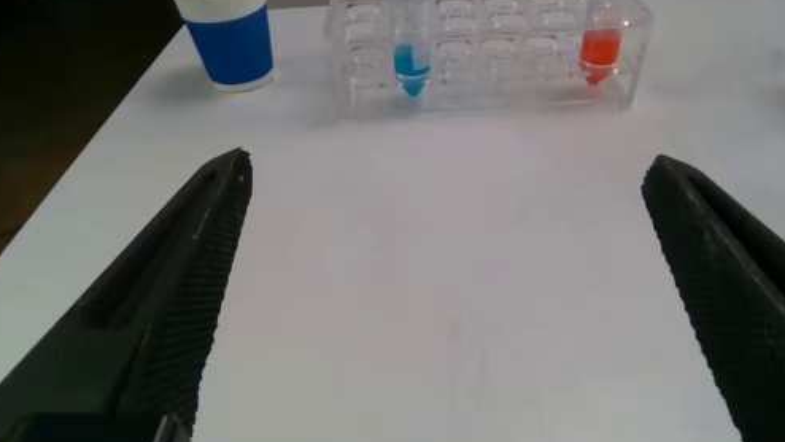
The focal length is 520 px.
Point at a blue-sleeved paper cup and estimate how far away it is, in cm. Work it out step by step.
Position in the image: (226, 16)
Edges: (190, 31), (268, 23)
Size in the image = √((268 − 190)² + (31 − 23)²) = 78 px
Real size ≈ 6.3 cm
Distance = focal length × real size / size in the image = 520 × 6.3 / 78 = 42.0 cm
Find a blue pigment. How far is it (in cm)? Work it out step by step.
Position in the image: (410, 75)
Edges: (395, 53), (423, 85)
Size in the image = √((423 − 395)² + (85 − 53)²) = 43 px
Real size ≈ 3.3 cm
Distance = focal length × real size / size in the image = 520 × 3.3 / 43 = 39.9 cm
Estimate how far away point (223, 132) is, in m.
0.42
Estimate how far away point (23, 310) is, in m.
0.29
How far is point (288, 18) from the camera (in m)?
0.58
